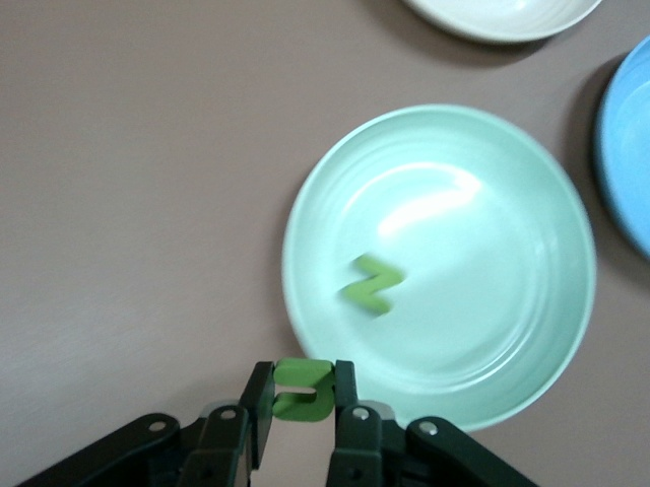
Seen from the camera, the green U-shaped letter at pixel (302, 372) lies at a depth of 0.15 metres.
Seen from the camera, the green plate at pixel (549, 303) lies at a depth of 0.26 metres.
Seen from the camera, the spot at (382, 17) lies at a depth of 0.27 metres.
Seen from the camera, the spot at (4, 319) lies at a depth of 0.22 metres.
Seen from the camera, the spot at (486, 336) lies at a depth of 0.26 metres.
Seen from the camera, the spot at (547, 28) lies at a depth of 0.27 metres.
